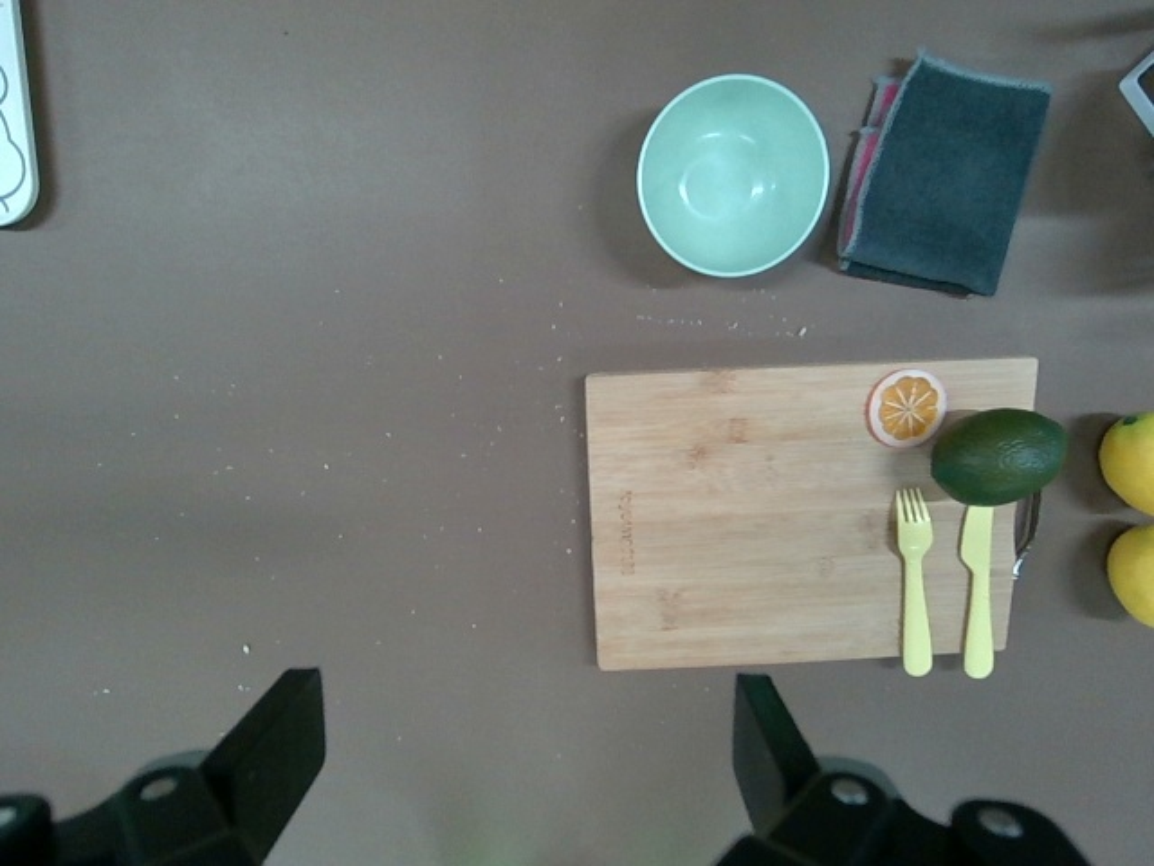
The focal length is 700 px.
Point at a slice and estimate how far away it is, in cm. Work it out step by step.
Location: (907, 401)
Edge pixels: (868, 408), (945, 408)
Span in the image = 945 - 868 = 77 px
Physical span ≈ 5.6 cm
Distance from the camera = focal length × physical span / span in the image = 700 × 5.6 / 77 = 50.9 cm
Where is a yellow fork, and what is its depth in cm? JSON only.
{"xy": [915, 531], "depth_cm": 51.7}
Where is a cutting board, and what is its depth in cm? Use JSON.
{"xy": [743, 486], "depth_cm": 51.9}
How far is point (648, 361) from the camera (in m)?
0.514
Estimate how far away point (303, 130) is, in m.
0.477
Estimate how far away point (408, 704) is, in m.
0.582
